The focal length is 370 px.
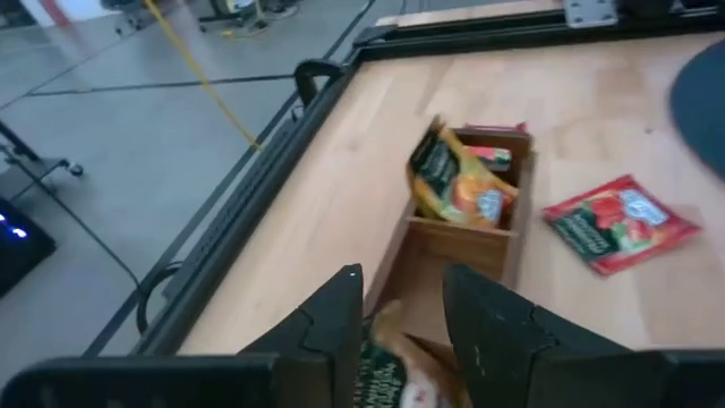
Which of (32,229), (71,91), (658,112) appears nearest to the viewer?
(658,112)

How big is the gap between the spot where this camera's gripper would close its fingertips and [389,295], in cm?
11.8

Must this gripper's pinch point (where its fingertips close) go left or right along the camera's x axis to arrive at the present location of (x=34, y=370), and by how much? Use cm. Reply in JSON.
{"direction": "left", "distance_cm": 4.2}

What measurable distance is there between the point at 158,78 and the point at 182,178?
179.7cm

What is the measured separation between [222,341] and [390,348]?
0.156 meters

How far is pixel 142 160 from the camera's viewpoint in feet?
7.418

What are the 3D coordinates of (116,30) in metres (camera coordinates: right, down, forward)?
(-3.241, -2.306, 4.714)

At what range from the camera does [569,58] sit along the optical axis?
439mm

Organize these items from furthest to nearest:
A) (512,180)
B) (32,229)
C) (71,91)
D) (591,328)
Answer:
(71,91), (32,229), (512,180), (591,328)

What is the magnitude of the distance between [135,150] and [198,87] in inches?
31.23

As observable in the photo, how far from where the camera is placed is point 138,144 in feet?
7.956

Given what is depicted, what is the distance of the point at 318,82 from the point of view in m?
0.522

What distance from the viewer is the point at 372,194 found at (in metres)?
0.345

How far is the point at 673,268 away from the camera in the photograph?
232mm

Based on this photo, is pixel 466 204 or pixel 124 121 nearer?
pixel 466 204

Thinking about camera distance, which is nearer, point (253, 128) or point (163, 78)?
point (253, 128)

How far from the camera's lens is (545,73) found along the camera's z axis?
0.427 metres

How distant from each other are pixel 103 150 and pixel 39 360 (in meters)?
1.581

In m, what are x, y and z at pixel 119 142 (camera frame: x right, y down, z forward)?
(-1.705, -0.452, 2.519)

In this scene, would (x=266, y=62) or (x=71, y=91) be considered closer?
(x=266, y=62)

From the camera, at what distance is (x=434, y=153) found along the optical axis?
25.1 cm

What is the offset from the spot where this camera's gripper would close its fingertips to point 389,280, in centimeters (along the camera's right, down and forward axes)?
(0.4, 2.5, 11.4)

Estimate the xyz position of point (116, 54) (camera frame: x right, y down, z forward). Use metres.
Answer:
(-2.852, -1.744, 4.150)

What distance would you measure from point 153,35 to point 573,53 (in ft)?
16.820

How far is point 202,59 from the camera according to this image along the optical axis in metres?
3.356

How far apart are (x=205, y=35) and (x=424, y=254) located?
4.412m

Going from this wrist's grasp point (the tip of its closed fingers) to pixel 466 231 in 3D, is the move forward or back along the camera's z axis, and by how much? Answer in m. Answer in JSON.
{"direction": "forward", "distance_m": 0.121}
